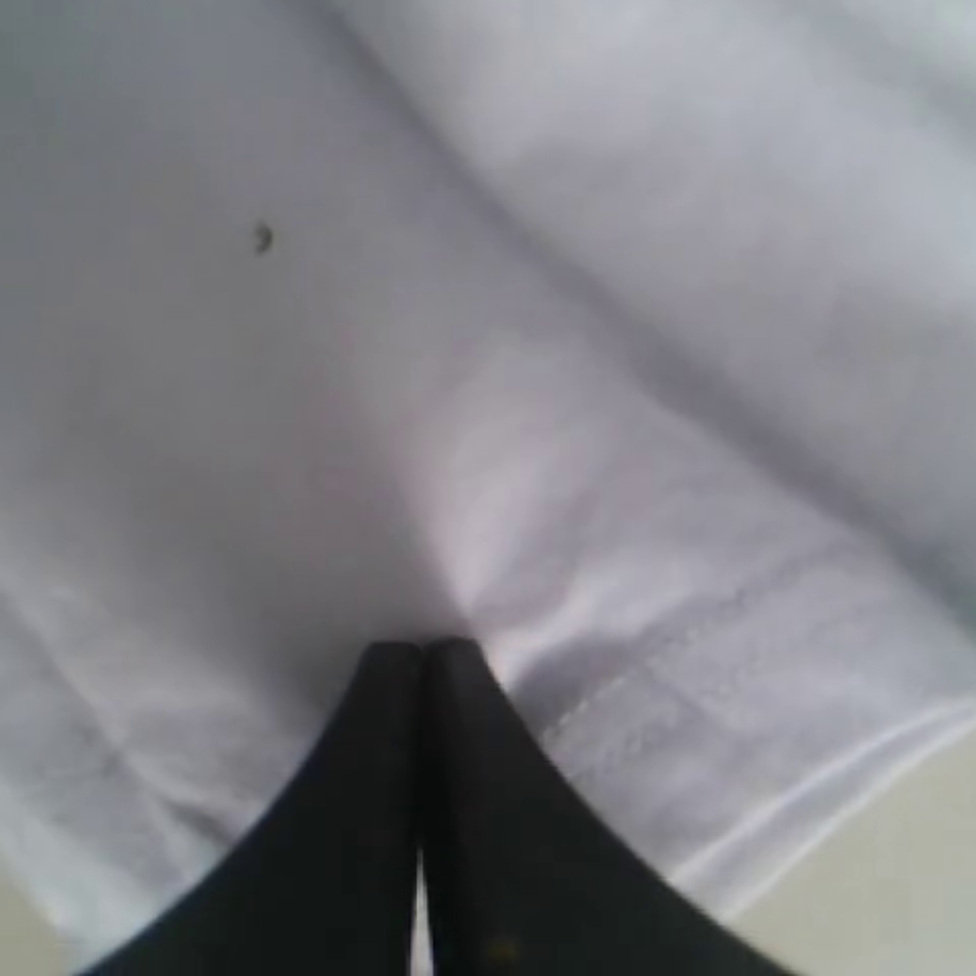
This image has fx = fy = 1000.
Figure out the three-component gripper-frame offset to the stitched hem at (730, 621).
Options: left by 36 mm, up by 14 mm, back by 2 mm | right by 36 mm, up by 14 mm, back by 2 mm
right by 36 mm, up by 14 mm, back by 2 mm
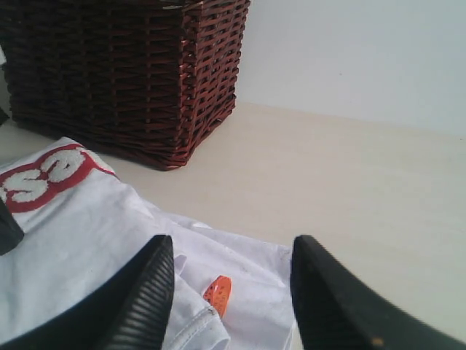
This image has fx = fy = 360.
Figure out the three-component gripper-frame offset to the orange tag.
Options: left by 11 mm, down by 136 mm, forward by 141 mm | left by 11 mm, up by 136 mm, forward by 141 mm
left by 11 mm, down by 136 mm, forward by 141 mm
